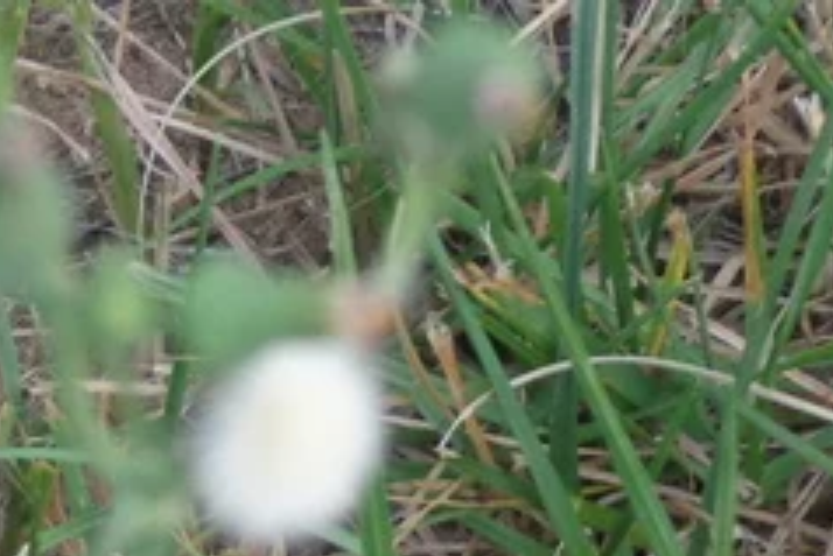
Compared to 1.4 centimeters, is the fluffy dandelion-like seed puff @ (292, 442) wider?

yes

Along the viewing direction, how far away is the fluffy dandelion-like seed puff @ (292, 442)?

About 0.433 meters.

